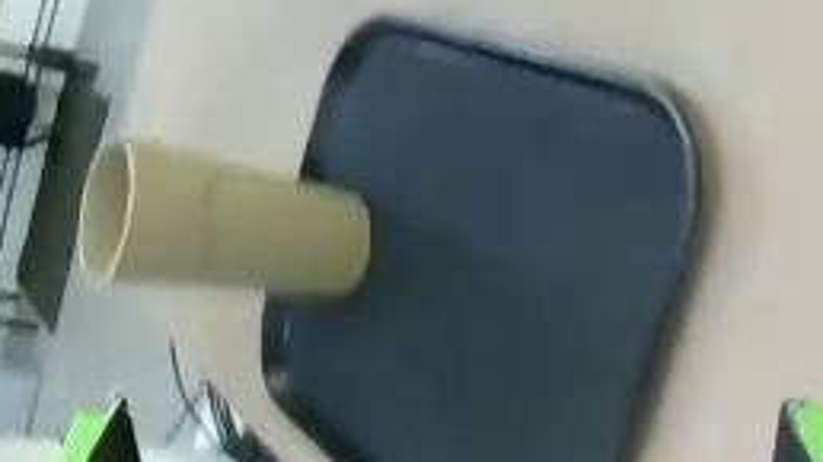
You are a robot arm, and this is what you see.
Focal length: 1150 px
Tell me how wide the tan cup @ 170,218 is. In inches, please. 2.7 in
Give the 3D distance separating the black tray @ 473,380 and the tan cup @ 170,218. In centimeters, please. 18.1 cm
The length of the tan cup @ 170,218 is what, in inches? 6.6 in
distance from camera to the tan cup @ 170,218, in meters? 0.602 m
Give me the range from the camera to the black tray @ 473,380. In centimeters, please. 58.4 cm
